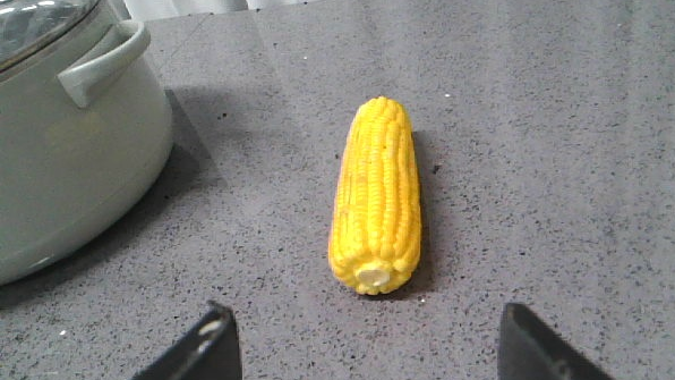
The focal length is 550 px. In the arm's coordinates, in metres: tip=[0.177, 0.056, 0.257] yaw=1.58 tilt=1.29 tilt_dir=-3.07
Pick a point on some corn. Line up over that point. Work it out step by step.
Corn: at (376, 196)
Where the gripper would land: below the picture
Error right in the picture: about -0.013 m
Error up in the picture: about 0.166 m
Picture right, in the arm's axes = (cos(yaw), sin(yaw)) = (cos(1.58), sin(1.58)) = (-0.009, 1.000)
Picture up, in the arm's axes = (-sin(yaw), cos(yaw)) = (-1.000, -0.009)
Move = error right * picture right + error up * picture up = -0.013 * (-0.009, 1.000) + 0.166 * (-1.000, -0.009) = (-0.166, -0.014) m
Goal = tip + move = (0.177, 0.056) + (-0.166, -0.014) = (0.011, 0.042) m
Length of the move = sqrt((-0.166)^2 + (-0.014)^2) = 0.167 m
Lined up before the move (within 0.02 m)? 0.167 >= 0.02, so no
